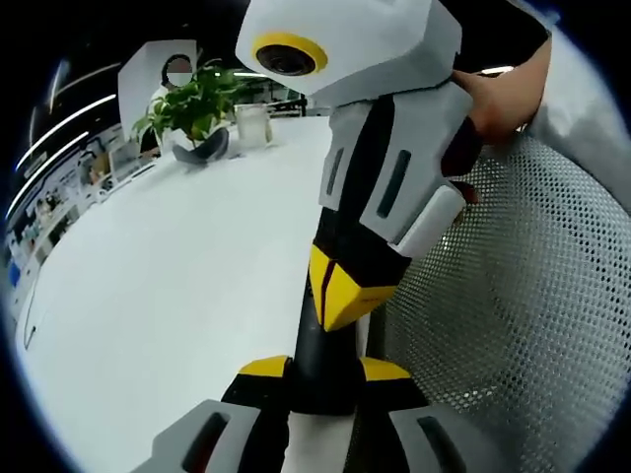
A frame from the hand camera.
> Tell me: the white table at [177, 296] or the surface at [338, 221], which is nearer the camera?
The surface at [338, 221].
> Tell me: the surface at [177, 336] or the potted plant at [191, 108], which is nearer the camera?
The surface at [177, 336].
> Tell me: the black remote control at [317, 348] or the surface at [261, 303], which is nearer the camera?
The black remote control at [317, 348].
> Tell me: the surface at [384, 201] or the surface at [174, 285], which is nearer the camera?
The surface at [384, 201].
